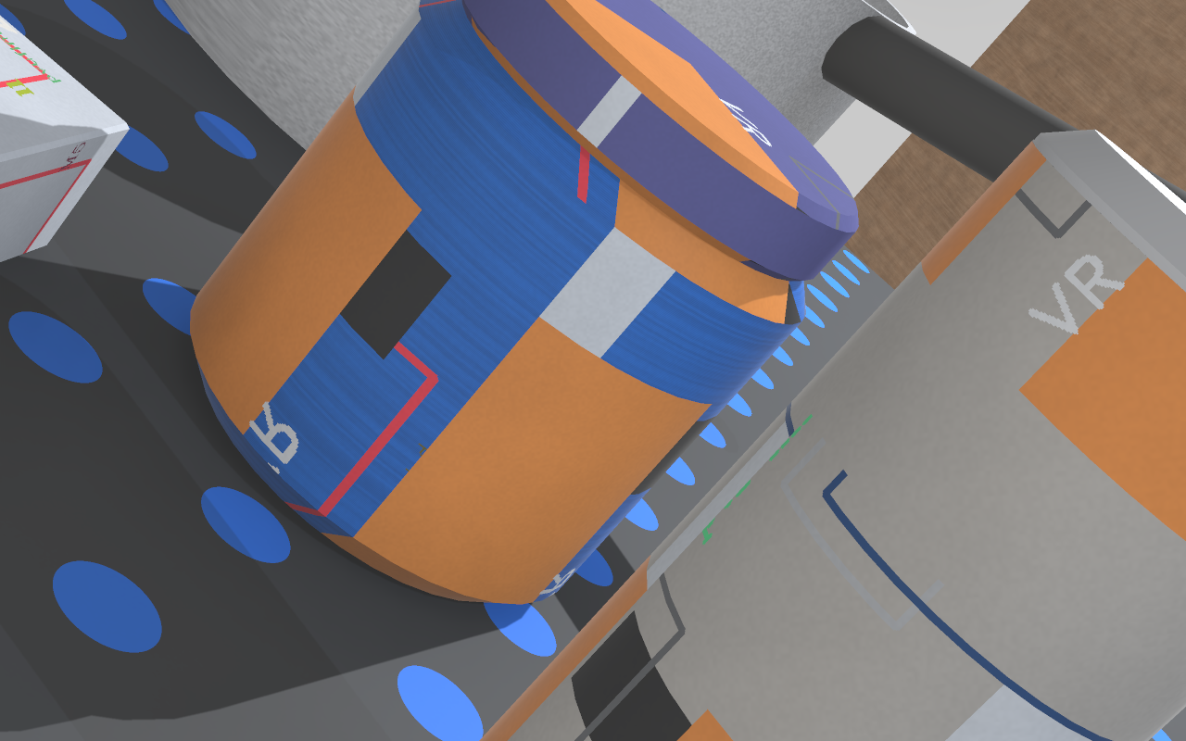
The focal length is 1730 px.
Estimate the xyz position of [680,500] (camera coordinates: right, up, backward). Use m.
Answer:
(0.021, -0.032, -0.425)

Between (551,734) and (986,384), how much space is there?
0.063 meters

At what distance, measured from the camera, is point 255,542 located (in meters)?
0.279

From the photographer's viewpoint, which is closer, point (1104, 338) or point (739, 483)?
point (1104, 338)

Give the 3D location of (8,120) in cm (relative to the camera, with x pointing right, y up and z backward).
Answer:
(-9.0, 3.9, -26.7)

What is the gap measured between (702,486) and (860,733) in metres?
0.271

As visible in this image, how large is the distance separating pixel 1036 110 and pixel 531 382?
203mm

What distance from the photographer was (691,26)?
427mm

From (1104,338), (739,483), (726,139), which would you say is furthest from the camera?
(726,139)

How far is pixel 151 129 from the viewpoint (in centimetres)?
38.2

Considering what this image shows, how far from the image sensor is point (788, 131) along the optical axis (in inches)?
12.69

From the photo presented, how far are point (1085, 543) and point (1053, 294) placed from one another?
0.024 m

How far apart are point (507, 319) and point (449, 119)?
3.3 centimetres

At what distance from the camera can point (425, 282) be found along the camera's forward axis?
0.275m

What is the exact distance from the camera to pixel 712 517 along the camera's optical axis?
19.0 cm

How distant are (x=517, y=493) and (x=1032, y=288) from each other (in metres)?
0.136

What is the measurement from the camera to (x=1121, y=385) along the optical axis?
0.528 feet

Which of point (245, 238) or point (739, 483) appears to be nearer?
point (739, 483)

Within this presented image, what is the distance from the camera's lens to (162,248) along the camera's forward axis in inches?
13.36

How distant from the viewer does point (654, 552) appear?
0.200 metres

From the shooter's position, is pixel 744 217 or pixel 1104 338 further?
pixel 744 217

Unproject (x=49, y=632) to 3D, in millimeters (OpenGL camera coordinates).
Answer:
(-71, -34, -227)

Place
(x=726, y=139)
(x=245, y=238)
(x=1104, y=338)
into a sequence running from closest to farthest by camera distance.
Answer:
(x=1104, y=338)
(x=726, y=139)
(x=245, y=238)
